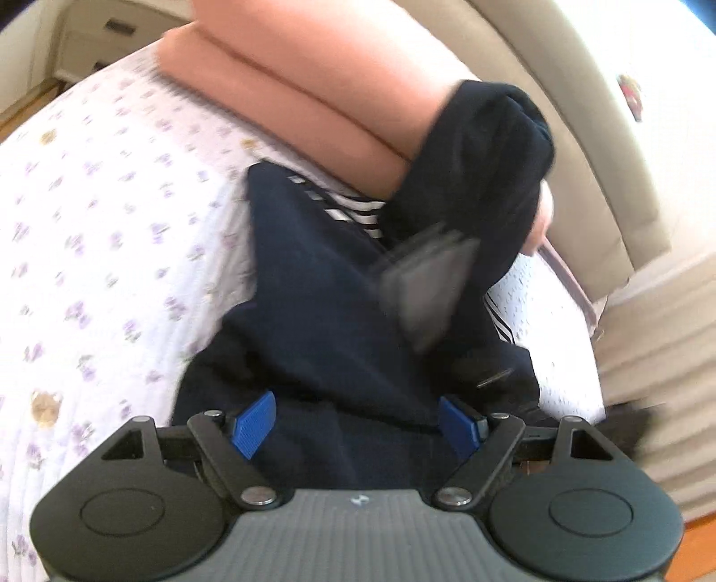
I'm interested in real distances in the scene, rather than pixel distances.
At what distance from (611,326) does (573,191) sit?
1095mm

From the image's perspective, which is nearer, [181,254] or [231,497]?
[231,497]

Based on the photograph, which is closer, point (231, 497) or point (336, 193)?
point (231, 497)

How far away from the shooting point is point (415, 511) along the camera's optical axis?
0.053 m

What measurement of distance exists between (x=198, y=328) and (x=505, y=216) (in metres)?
0.381

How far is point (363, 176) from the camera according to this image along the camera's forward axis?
1.285 feet

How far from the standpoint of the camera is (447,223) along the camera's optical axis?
387 mm

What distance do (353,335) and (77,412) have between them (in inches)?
9.16

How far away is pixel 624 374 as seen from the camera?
4.327ft

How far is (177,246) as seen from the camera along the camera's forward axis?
0.763 feet

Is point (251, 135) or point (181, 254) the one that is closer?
point (181, 254)

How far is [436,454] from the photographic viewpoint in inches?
12.40

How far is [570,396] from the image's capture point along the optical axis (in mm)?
738

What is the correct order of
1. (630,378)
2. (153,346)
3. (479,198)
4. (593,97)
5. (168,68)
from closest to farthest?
(153,346) < (168,68) < (479,198) < (593,97) < (630,378)

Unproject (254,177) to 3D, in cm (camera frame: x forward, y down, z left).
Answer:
(29.1, -13.0, 9.4)

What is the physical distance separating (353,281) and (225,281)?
128 millimetres

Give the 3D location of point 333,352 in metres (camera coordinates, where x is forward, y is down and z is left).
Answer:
(0.268, 0.033, 0.015)

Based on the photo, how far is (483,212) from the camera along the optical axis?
1.287ft

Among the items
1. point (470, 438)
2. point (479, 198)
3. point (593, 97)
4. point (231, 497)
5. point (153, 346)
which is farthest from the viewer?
point (593, 97)

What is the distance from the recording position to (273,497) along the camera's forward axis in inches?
2.23

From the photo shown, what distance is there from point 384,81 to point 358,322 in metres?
0.270

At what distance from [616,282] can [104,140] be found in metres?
1.772

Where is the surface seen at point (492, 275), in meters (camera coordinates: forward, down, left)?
(0.435, -0.052, -0.199)
